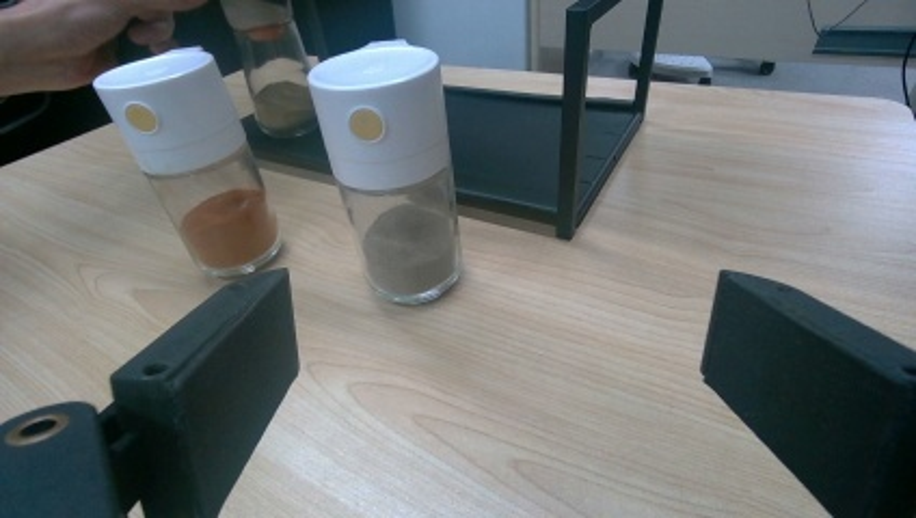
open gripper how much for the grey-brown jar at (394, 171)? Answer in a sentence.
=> I'd estimate 57 millimetres.
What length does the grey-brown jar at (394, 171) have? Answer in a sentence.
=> I make the grey-brown jar at (394, 171) about 135 millimetres.
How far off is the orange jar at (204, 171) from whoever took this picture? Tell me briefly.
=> 260 millimetres, roughly.
